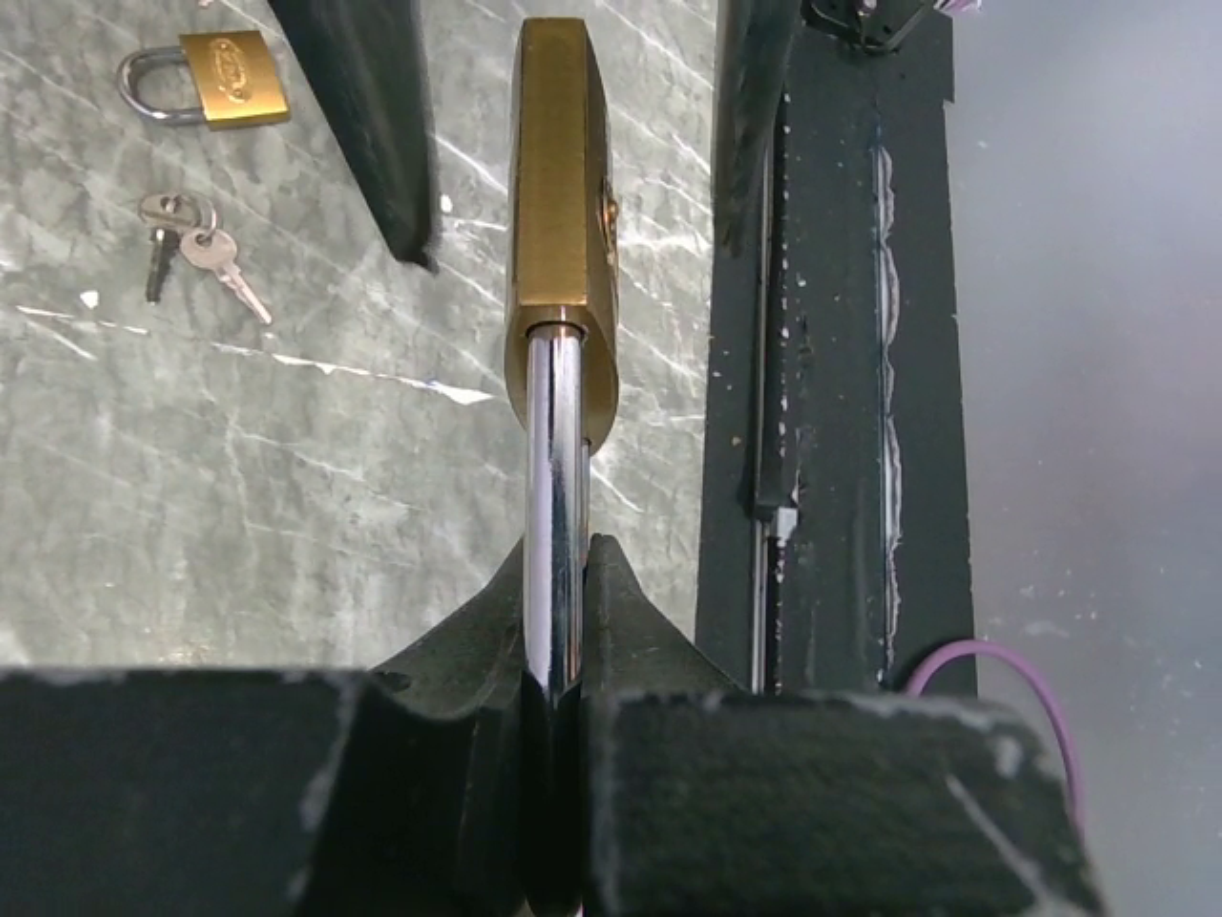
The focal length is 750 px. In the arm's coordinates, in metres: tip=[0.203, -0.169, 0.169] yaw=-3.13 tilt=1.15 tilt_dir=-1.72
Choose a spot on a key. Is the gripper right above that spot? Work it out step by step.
Key: pixel (210, 249)
Where the gripper would land: (458, 596)
Offset right in the image ≈ -0.106 m
Offset up in the image ≈ 0.129 m
Image right, in the arm's axes = (cos(yaw), sin(yaw)) = (cos(-3.13), sin(-3.13)) = (-1.000, -0.012)
Image up, in the arm's axes = (-sin(yaw), cos(yaw)) = (0.012, -1.000)
Move = offset right × image right + offset up × image up = -0.106 × (-1.000, -0.012) + 0.129 × (0.012, -1.000) = (0.108, -0.128) m
Target = tip + move = (0.203, -0.169) + (0.108, -0.128) = (0.311, -0.297) m
Length of the move = √(0.108² + (-0.128)²) = 0.167 m
Lined up (within 0.02 m)? 0.167 ≥ 0.02, so no
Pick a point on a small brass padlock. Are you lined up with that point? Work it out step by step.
Small brass padlock: pixel (231, 65)
Where the gripper would land: (458, 596)
Offset right in the image ≈ -0.106 m
Offset up in the image ≈ 0.203 m
Image right, in the arm's axes = (cos(yaw), sin(yaw)) = (cos(-3.13), sin(-3.13)) = (-1.000, -0.012)
Image up, in the arm's axes = (-sin(yaw), cos(yaw)) = (0.012, -1.000)
Move = offset right × image right + offset up × image up = -0.106 × (-1.000, -0.012) + 0.203 × (0.012, -1.000) = (0.108, -0.202) m
Target = tip + move = (0.203, -0.169) + (0.108, -0.202) = (0.311, -0.371) m
Length of the move = √(0.108² + (-0.202)²) = 0.229 m
Lined up (within 0.02 m)? 0.229 ≥ 0.02, so no
